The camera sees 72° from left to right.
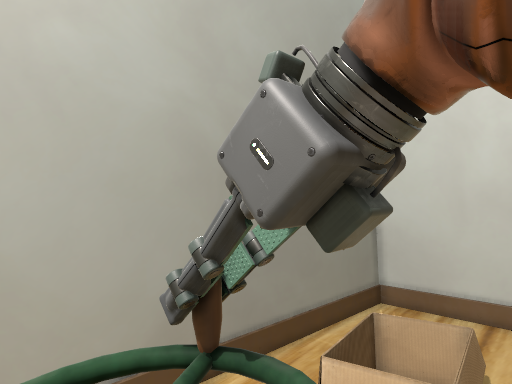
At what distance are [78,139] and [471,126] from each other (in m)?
1.272

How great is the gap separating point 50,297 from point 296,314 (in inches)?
29.85

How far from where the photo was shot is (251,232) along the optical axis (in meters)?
0.277

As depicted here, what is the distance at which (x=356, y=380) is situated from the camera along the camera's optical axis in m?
0.642

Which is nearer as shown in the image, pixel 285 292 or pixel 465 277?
pixel 285 292

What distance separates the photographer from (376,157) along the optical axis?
175 mm

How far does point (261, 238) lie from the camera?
0.883 feet

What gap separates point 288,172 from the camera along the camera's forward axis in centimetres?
16.5

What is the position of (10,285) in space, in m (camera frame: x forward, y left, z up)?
(0.669, 0.467, -0.178)

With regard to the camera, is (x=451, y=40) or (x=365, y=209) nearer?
(x=451, y=40)

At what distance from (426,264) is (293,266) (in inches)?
23.08

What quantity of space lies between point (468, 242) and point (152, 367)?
1.321 meters

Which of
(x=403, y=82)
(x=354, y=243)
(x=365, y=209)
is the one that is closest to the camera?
(x=403, y=82)

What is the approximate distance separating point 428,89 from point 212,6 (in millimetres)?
1013

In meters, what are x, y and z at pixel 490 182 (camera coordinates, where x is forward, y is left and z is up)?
(1.225, -0.817, 0.033)

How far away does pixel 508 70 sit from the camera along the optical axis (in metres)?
0.102

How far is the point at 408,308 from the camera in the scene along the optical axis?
4.720ft

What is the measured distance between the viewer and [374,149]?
0.171 metres

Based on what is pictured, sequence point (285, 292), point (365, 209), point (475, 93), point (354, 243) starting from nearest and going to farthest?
point (365, 209)
point (354, 243)
point (285, 292)
point (475, 93)

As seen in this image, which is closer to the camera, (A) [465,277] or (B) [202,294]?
(B) [202,294]

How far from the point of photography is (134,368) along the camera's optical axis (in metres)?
0.270

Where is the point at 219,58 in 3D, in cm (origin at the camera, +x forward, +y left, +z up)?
(102.1, 10.6, 38.8)

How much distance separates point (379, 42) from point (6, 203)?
74.8 cm
